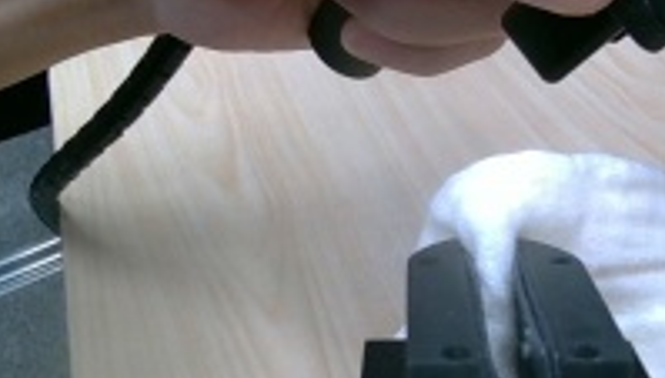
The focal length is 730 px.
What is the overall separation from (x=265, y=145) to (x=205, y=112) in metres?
0.05

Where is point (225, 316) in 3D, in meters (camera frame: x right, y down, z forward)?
(-0.037, 0.045, 0.257)

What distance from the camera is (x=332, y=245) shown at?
0.27 metres

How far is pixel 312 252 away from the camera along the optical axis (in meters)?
0.27

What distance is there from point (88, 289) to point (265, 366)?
8.7cm

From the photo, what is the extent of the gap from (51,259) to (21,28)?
1256mm

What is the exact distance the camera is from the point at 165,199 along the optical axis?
0.31 meters

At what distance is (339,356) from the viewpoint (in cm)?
23.2

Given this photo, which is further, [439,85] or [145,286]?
[439,85]

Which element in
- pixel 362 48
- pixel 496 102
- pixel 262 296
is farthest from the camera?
pixel 496 102

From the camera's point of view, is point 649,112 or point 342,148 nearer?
point 649,112

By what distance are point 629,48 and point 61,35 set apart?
22.8cm

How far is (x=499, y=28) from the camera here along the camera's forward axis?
0.18 metres

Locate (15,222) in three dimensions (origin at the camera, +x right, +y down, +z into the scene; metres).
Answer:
(-0.605, 0.069, 1.481)

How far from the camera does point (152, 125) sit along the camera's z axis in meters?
0.36

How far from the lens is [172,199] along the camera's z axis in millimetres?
313

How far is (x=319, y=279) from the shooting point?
26.0 centimetres

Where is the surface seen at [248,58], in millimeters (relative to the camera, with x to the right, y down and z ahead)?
(-41, -65, 382)

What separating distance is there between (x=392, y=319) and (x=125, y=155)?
0.17m

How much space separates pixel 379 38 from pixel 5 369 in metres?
1.21

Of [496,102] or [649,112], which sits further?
[496,102]

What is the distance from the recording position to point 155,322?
0.863 feet

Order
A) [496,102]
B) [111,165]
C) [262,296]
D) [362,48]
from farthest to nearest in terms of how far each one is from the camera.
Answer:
[111,165]
[496,102]
[262,296]
[362,48]
